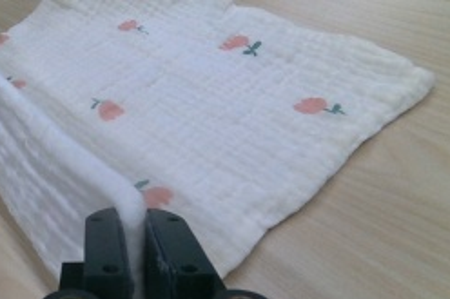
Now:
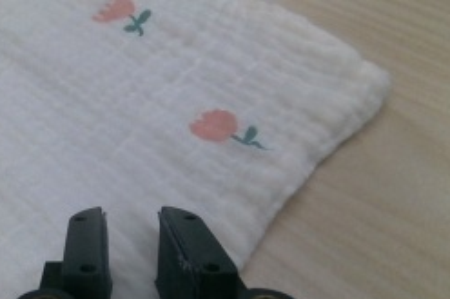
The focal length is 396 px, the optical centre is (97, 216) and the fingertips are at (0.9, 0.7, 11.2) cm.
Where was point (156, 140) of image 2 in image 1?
[270, 113]
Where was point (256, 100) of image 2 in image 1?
[339, 91]
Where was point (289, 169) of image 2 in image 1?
[363, 126]
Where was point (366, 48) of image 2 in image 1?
[417, 57]
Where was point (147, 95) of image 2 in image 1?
[262, 90]
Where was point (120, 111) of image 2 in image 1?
[244, 100]
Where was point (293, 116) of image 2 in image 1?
[365, 100]
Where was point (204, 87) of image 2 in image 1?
[301, 86]
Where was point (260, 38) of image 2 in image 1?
[340, 56]
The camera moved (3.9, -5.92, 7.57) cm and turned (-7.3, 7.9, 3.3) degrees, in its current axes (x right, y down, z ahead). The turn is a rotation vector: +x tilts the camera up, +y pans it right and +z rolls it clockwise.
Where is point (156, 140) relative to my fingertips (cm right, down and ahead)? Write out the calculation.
In image 1: (270, 113)
Lens distortion: small
With the camera's turn undone = (270, 113) rotated by (7.3, -7.9, -3.3) degrees = (207, 55)
Disparity in y = 55 − 140 = -85 px
Pixels from centre = 55 − 216 = -161 px
Depth = (focal length × move down − pixels from centre × move ahead) / disparity = (396 × (-5.92) − (-161) × 7.57) / (-85) = (-2344.32 − (-1218.77)) / (-85) = -1125.55 / (-85) = 13.2 cm
Right of the camera = (x − centre x) × depth / focal length = (156 − 97) × 13.2 / 396 = 2.0 cm
Down from the camera = (y − centre y) × depth / focal length = (140 − 216) × 13.2 / 396 = -2.5 cm
From the fingertips = (right, down, depth) − fingertips = (2.0, -2.5, 13.2) − (0.9, 0.7, 11.2) = (1.1, -3.2, 2.0) cm
Is that point where the fingertips would close? no
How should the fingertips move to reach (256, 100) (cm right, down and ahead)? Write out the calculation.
In image 1: (339, 91)
Lens distortion: small
With the camera's turn undone = (339, 91) rotated by (7.3, -7.9, -3.3) degrees = (271, 32)
Disparity in y = 32 − 100 = -68 px
Pixels from centre = 32 − 216 = -184 px
Depth = (focal length × move down − pixels from centre × move ahead) / disparity = (396 × (-5.92) − (-184) × 7.57) / (-68) = (-2344.32 − (-1392.88)) / (-68) = -951.44 / (-68) = 14.0 cm
Right of the camera = (x − centre x) × depth / focal length = (256 − 97) × 14.0 / 396 = 5.6 cm
Down from the camera = (y − centre y) × depth / focal length = (100 − 216) × 14.0 / 396 = -4.1 cm
From the fingertips = (right, down, depth) − fingertips = (5.6, -4.1, 14.0) − (0.9, 0.7, 11.2) = (4.7, -4.8, 2.8) cm
Is that point where the fingertips would close? no
